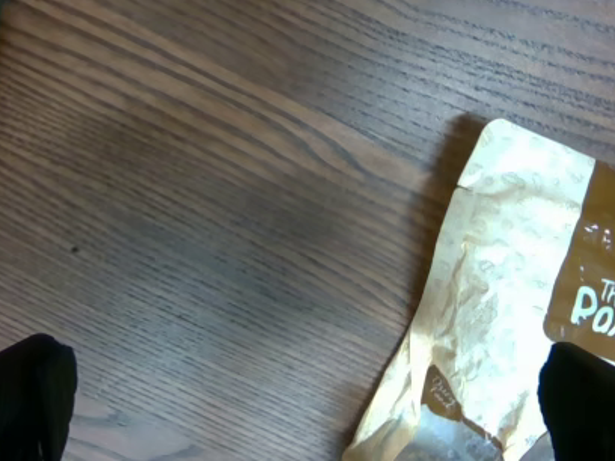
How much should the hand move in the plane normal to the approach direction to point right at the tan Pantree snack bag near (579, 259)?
right: 9.9 cm, then down: 2.6 cm
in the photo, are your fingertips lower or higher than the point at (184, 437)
higher
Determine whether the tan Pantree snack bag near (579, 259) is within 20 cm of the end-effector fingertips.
yes
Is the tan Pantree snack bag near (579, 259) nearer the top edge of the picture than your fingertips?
yes
